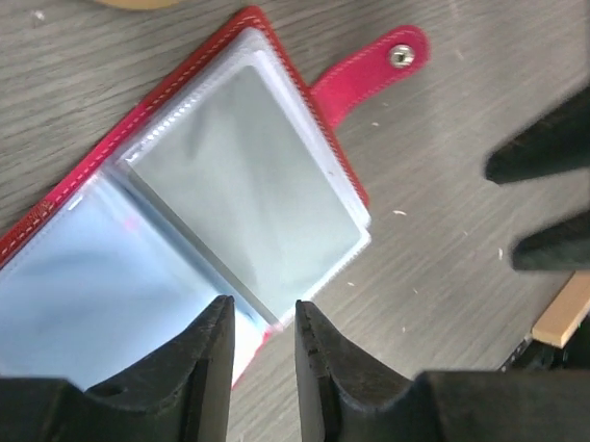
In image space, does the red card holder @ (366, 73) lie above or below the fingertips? Above
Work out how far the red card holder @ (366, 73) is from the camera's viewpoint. About 19.4cm
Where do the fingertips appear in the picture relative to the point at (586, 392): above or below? Above
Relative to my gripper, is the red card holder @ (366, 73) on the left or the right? Right
